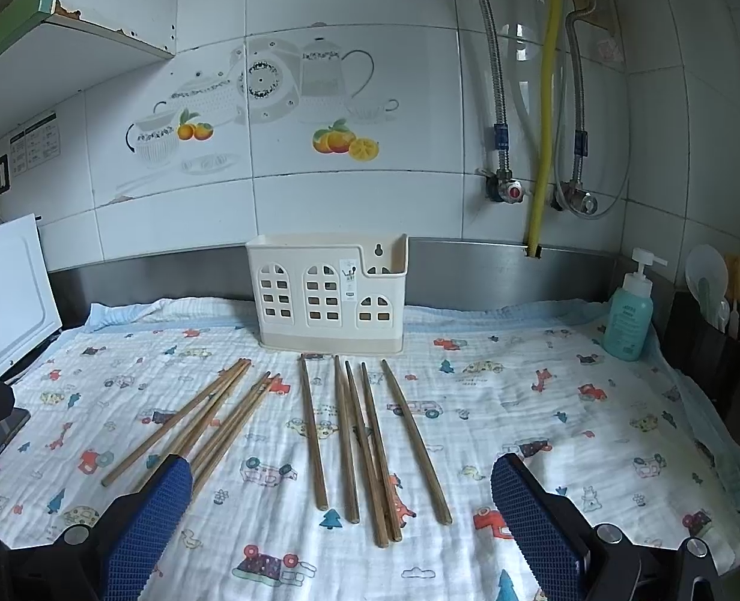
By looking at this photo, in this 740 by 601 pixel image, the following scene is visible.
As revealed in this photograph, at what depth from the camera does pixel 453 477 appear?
274 millimetres

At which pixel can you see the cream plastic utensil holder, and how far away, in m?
(327, 299), 0.438 m

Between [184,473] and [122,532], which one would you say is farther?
[184,473]

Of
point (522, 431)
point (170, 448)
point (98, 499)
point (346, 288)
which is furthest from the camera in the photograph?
point (346, 288)

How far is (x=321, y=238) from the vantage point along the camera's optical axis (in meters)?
0.48

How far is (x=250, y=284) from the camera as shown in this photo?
582 millimetres

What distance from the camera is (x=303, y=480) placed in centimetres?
27.0

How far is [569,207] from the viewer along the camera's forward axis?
1.729 ft

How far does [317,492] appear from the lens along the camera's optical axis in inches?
10.05

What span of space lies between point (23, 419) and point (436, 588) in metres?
0.50

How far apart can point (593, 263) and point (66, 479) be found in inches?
31.65

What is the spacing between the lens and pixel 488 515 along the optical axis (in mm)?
233

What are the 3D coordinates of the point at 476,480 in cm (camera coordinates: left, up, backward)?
(-9.1, -14.4, -26.9)

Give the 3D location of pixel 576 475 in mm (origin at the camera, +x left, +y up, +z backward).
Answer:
(-187, -144, -262)

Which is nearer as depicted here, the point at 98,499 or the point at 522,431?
the point at 98,499

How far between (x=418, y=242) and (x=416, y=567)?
1.490 feet

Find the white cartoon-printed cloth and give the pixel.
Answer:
(520, 414)

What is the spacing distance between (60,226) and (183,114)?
14.00 inches

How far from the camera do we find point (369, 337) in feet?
1.49
